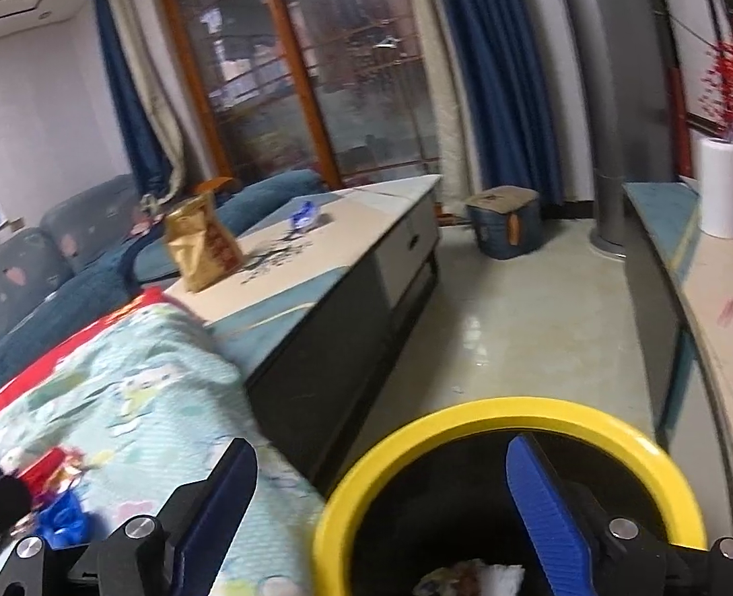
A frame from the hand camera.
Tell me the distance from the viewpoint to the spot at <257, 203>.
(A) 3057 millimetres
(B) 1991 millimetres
B
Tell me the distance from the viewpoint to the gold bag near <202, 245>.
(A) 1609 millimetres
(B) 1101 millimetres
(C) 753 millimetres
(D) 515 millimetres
B
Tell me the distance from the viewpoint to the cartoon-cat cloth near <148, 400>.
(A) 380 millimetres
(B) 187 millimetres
A
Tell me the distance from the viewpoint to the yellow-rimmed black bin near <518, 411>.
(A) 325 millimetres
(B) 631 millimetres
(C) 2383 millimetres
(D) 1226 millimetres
A
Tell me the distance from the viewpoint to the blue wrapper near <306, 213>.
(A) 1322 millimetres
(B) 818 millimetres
A
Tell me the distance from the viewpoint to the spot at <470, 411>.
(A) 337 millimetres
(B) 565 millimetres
A
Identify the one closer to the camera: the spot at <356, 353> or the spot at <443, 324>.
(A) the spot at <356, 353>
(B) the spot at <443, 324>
A
